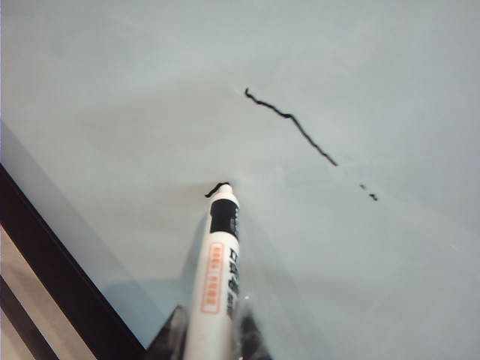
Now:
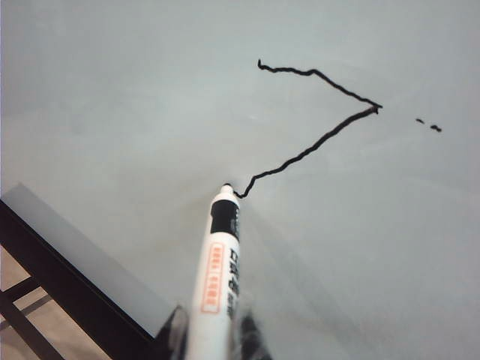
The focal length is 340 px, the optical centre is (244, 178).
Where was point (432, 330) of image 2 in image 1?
[332, 346]
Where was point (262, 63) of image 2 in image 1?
[249, 92]
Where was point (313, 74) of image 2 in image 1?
[290, 118]
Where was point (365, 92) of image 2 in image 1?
[328, 149]
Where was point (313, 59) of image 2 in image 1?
[292, 104]
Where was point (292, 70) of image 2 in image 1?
[273, 107]
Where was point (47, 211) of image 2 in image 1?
[15, 146]
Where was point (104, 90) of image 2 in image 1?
[96, 57]
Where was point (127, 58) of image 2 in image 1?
[125, 36]
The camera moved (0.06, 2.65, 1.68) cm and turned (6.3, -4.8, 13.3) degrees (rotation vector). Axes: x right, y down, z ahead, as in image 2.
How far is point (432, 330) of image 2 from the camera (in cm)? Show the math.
Same point in image 1: (332, 346)
Lens distortion: small
Without the rotation = (332, 346) rotated by (-6.3, 4.8, -13.3) degrees = (414, 370)
Disparity in y = 370 - 330 = 40 px
Pixels from centre = 370 - 178 = 192 px
Depth = (focal length * move down - pixels from centre * move ahead) / disparity = (340 * 2.65 - 192 * 1.68) / 40 = (901 - 322.56) / 40 = 578.44 / 40 = 14.5 cm
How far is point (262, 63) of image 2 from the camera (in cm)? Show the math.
Same point in image 1: (249, 92)
Lens distortion: small
Without the rotation = (249, 92) rotated by (-6.3, 4.8, -13.3) degrees = (262, 128)
Disparity in y = 128 - 63 = 65 px
Pixels from centre = 128 - 178 = -50 px
Depth = (focal length * move down - pixels from centre * move ahead) / disparity = (340 * 2.65 - (-50) * 1.68) / 65 = (901 - (-84)) / 65 = 985 / 65 = 15.2 cm
